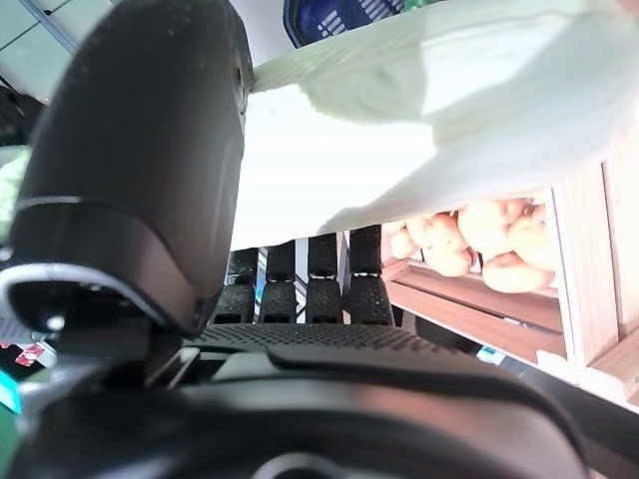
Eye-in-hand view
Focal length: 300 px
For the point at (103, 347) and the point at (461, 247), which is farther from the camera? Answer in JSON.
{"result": "point at (461, 247)"}
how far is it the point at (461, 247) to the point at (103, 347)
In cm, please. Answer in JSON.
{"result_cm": 55.5}
